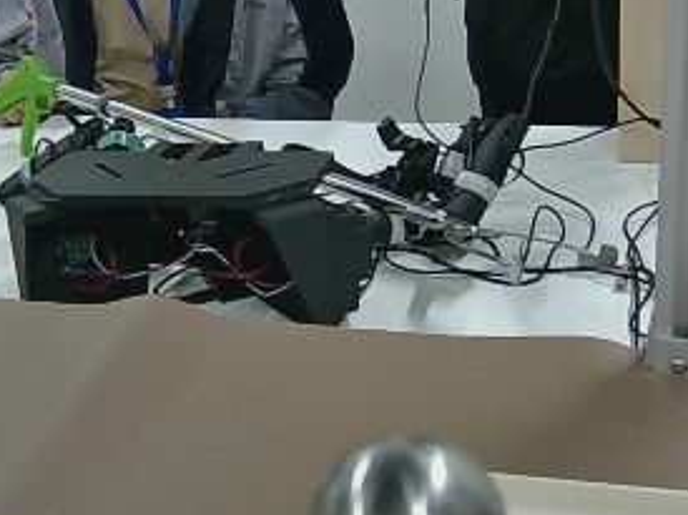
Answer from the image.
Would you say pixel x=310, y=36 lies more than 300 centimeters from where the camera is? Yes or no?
No.
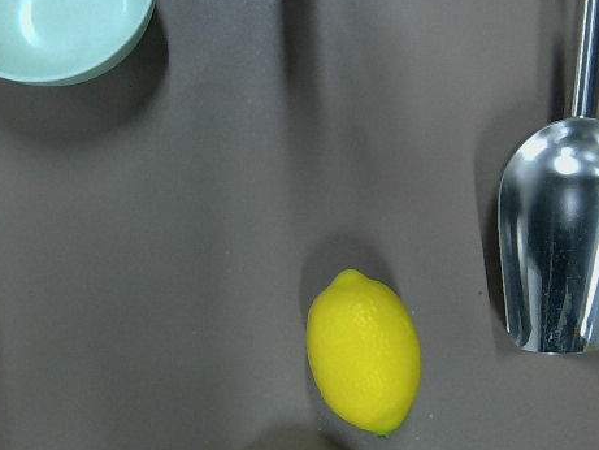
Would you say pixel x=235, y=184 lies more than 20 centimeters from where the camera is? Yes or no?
Yes.
